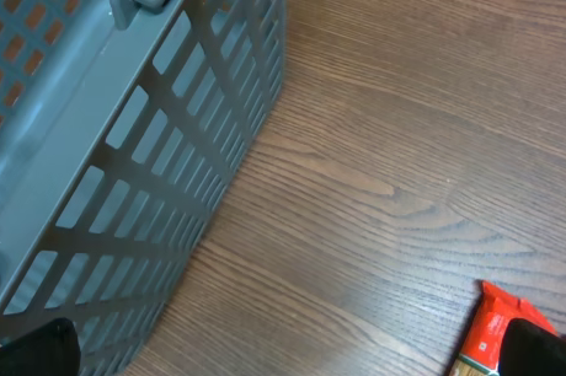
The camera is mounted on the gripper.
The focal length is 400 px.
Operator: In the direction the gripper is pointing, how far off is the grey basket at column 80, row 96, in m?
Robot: 0.069 meters.
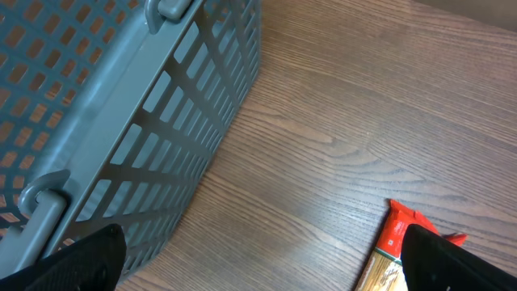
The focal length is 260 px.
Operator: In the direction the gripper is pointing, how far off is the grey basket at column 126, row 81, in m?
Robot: 0.068 meters.
